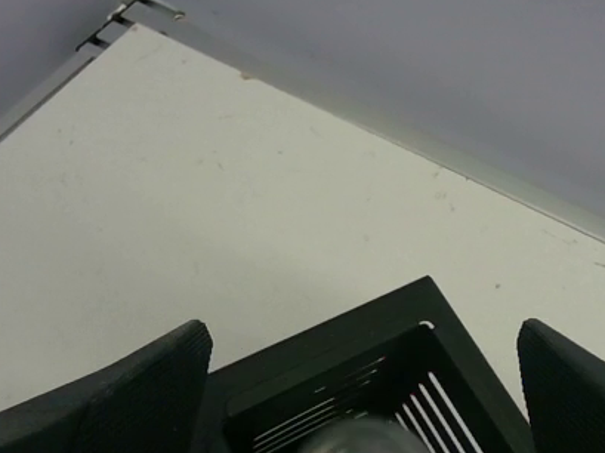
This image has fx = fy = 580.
lateral gap from the gripper to the black container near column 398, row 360:
right 12 mm
the black container depth along approach from fingertips:
32 mm
